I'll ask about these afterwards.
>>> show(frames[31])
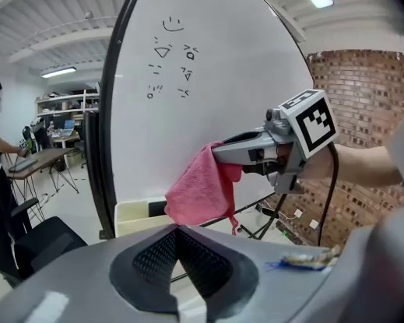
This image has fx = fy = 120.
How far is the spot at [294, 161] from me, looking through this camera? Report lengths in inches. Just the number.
6
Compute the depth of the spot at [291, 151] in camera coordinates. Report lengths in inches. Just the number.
6
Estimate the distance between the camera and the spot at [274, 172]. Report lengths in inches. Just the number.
8
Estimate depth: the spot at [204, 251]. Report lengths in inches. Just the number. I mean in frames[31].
3
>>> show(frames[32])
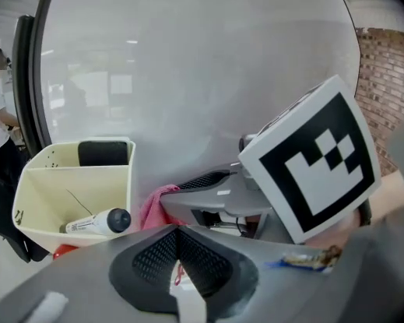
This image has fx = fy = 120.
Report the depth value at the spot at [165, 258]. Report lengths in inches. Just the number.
3
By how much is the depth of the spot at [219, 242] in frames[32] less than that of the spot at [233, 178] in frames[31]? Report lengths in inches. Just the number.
5
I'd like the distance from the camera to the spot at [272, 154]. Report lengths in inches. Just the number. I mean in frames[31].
7
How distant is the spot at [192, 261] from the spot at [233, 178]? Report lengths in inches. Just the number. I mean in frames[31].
6
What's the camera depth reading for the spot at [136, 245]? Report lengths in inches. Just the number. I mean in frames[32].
2
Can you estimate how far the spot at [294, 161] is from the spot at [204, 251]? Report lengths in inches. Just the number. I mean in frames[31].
7
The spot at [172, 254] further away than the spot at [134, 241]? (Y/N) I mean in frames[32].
Y
